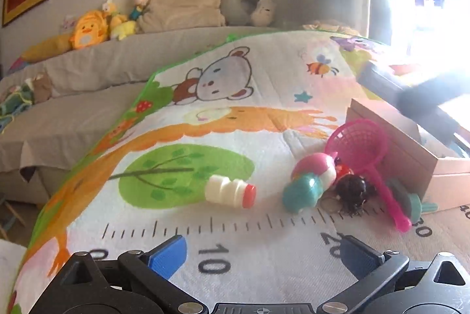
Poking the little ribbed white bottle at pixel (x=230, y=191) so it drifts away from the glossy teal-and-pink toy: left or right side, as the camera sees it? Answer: right
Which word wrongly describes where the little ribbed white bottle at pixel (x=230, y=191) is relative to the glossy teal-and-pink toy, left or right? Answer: right
